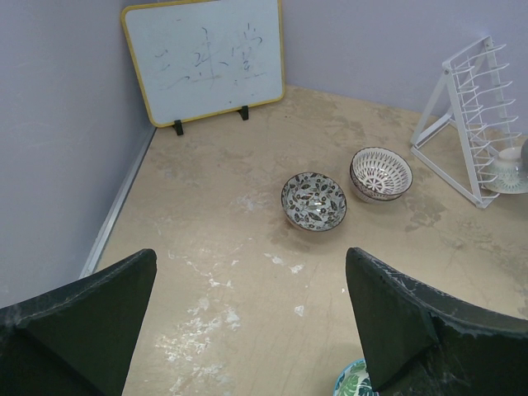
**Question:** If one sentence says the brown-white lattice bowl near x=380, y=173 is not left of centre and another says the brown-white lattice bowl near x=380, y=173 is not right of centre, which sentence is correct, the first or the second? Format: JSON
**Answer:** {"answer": "the first"}

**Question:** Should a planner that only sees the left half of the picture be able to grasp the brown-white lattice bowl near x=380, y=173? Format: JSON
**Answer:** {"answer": "no"}

